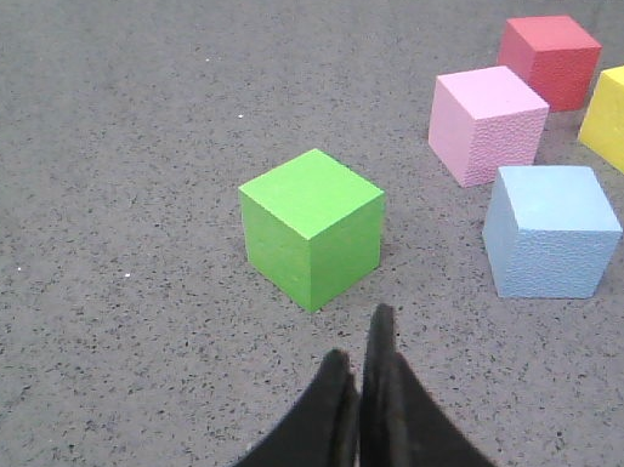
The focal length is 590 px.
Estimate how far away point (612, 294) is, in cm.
37.9
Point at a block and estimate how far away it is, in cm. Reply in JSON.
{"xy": [312, 212], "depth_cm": 32.5}
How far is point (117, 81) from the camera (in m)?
0.534
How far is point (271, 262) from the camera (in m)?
0.356
